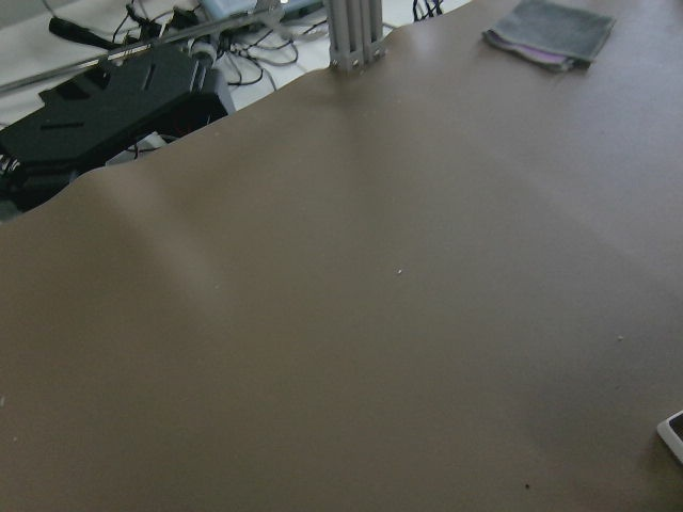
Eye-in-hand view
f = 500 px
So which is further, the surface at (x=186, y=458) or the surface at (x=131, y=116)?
surface at (x=131, y=116)
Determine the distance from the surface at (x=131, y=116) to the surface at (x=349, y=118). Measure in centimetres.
24.8
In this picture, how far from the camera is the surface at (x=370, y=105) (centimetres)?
57.2
